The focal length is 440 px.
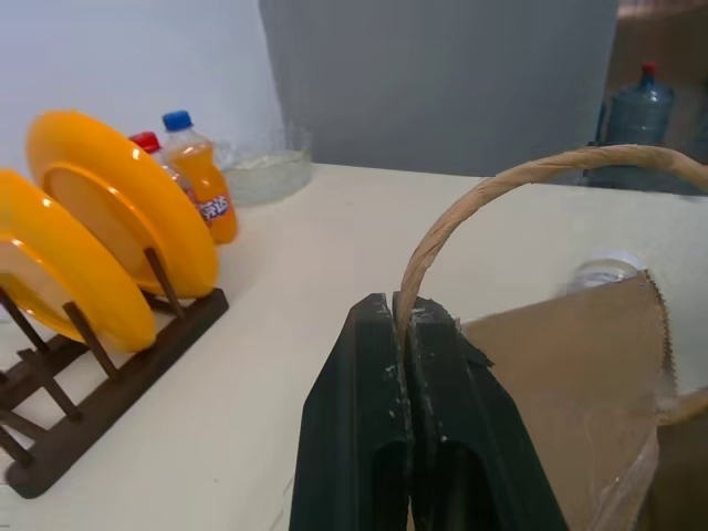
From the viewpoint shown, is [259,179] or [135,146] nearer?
[135,146]

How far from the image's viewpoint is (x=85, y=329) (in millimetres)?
318

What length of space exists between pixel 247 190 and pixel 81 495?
41.9 cm

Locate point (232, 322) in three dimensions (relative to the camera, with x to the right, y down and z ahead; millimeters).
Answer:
(-110, 49, 404)

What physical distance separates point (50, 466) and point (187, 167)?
29.9cm

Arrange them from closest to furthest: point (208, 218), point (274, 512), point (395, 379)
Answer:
1. point (395, 379)
2. point (274, 512)
3. point (208, 218)

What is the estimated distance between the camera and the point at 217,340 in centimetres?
38.6

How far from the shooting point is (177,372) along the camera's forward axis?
1.184ft

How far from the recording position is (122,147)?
0.307 m

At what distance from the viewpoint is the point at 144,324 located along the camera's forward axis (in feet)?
1.092

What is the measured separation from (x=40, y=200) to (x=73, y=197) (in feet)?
0.373

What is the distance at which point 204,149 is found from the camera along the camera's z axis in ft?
1.567

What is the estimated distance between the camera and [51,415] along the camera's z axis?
33.5 centimetres

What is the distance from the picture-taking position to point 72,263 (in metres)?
0.276

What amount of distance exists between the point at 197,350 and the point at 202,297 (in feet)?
0.180

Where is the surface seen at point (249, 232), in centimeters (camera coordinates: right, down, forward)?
(-12.8, -4.6, 54.8)

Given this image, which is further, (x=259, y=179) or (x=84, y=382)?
(x=259, y=179)

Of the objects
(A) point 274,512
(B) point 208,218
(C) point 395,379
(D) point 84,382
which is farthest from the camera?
(B) point 208,218

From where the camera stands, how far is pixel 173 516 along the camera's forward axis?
259 mm

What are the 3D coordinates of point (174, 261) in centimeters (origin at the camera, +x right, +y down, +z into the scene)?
(-14.7, -0.7, 36.3)

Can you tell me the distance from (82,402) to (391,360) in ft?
1.137

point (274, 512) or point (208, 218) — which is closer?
point (274, 512)

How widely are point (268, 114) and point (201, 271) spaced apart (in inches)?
19.43
